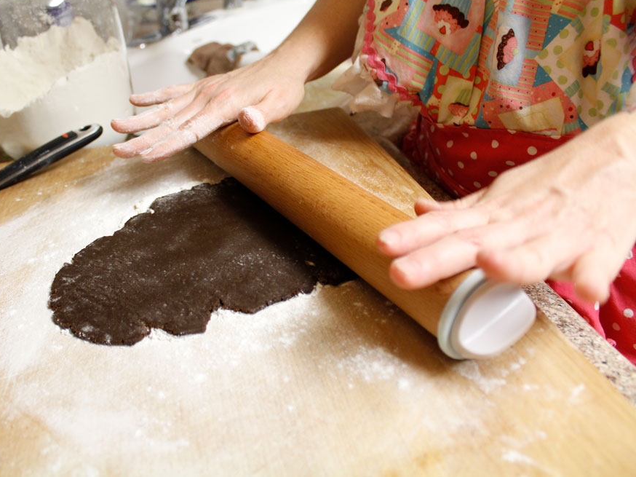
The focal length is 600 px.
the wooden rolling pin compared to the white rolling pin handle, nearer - The white rolling pin handle
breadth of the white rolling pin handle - 0.06 meters
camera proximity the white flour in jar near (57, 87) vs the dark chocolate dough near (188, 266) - The dark chocolate dough
